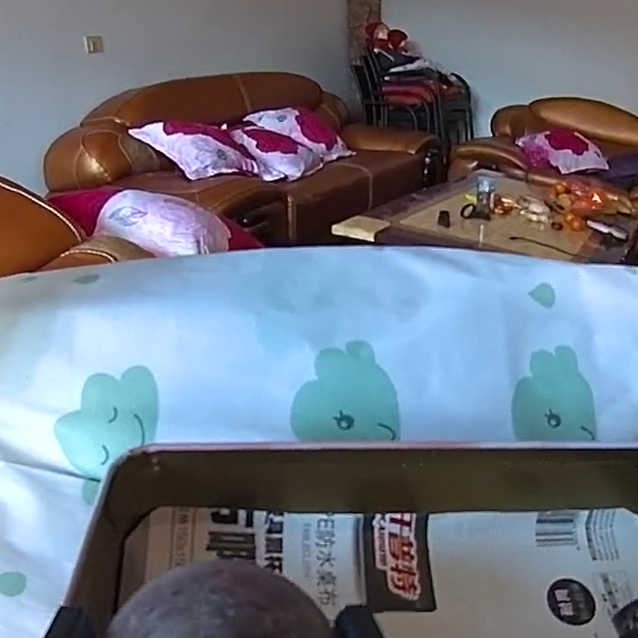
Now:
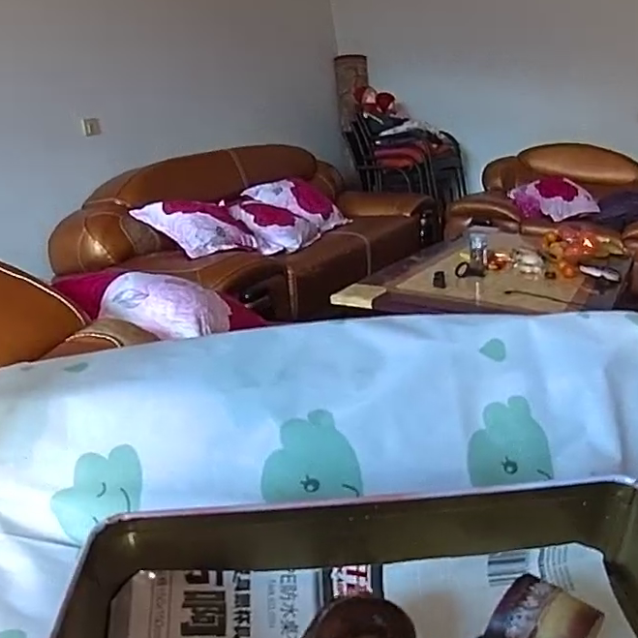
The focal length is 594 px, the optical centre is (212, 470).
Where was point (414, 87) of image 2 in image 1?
[429, 27]
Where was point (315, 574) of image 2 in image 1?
[355, 520]
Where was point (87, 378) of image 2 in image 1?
[99, 291]
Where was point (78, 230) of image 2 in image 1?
[75, 147]
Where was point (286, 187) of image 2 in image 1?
[290, 115]
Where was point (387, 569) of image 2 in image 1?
[432, 520]
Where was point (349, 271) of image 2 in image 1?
[351, 203]
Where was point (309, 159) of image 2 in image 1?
[315, 89]
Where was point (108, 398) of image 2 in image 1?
[123, 313]
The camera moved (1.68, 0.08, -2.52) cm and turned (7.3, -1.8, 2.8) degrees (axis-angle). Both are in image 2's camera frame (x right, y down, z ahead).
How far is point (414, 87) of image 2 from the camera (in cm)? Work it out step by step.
Same point in image 1: (429, 27)
Lens distortion: too large to triangulate
Depth by eye: about 350.2 cm
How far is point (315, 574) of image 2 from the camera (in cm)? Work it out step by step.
Same point in image 1: (355, 520)
Lens distortion: small
Without the rotation = (355, 520) rotated by (-7.3, 1.8, -2.8) degrees = (382, 590)
Shift in x = 382 - 315 = 67 px
Pixels from centre = 382 - 212 = 170 px
Depth = (focal length * move right - pixels from centre * move ahead) / shift = (594 * 1.68 - 170 * (-2.52)) / 67 = (997.92 - (-428.4)) / 67 = 1426.32 / 67 = 21.3 cm
